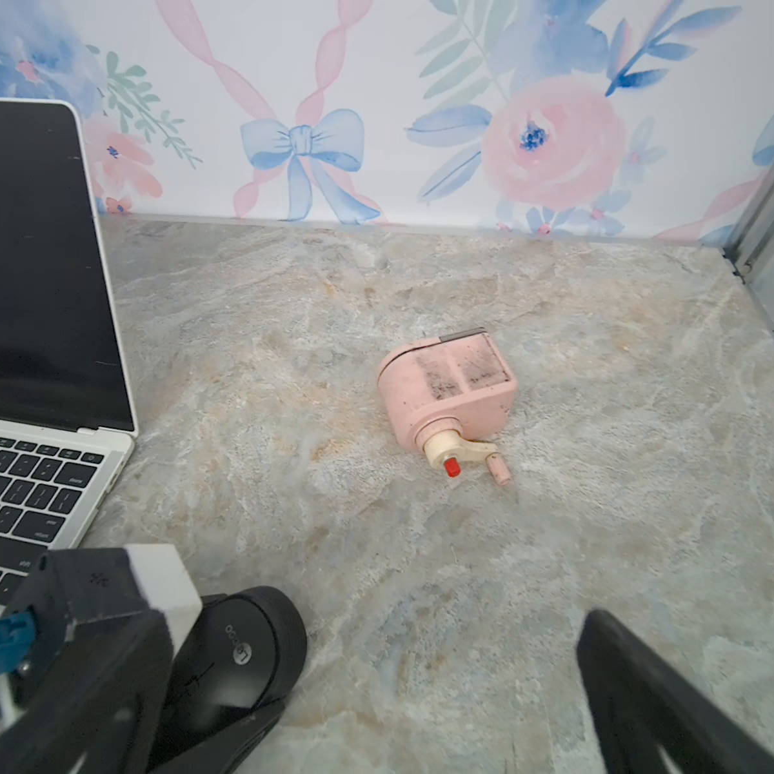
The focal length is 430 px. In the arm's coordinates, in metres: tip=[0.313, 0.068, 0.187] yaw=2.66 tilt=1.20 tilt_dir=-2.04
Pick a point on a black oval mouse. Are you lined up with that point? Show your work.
Black oval mouse: pixel (249, 642)
Spot straight below the gripper: (389, 739)
Error right in the picture ≈ -0.072 m
Error up in the picture ≈ 0.034 m
Picture right, in the arm's axes = (cos(yaw), sin(yaw)) = (cos(2.66), sin(2.66)) = (-0.886, 0.463)
Picture up, in the arm's axes = (-sin(yaw), cos(yaw)) = (-0.463, -0.886)
Move = error right × picture right + error up × picture up = -0.072 × (-0.886, 0.463) + 0.034 × (-0.463, -0.886) = (0.048, -0.063) m
Target = tip + move = (0.313, 0.068) + (0.048, -0.063) = (0.361, 0.005) m
Distance to move = √(0.048² + (-0.063)²) = 0.079 m
Lined up (within 0.02 m)? 0.079 ≥ 0.02, so no
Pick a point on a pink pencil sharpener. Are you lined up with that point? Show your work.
Pink pencil sharpener: pixel (446, 395)
Spot straight below the gripper: (389, 739)
Error right in the picture ≈ 0.040 m
Error up in the picture ≈ 0.170 m
Picture right, in the arm's axes = (cos(yaw), sin(yaw)) = (cos(2.66), sin(2.66)) = (-0.886, 0.463)
Picture up, in the arm's axes = (-sin(yaw), cos(yaw)) = (-0.463, -0.886)
Move = error right × picture right + error up × picture up = 0.040 × (-0.886, 0.463) + 0.170 × (-0.463, -0.886) = (-0.114, -0.132) m
Target = tip + move = (0.313, 0.068) + (-0.114, -0.132) = (0.199, -0.064) m
Distance to move = √((-0.114)² + (-0.132)²) = 0.174 m
Lined up (within 0.02 m)? 0.174 ≥ 0.02, so no
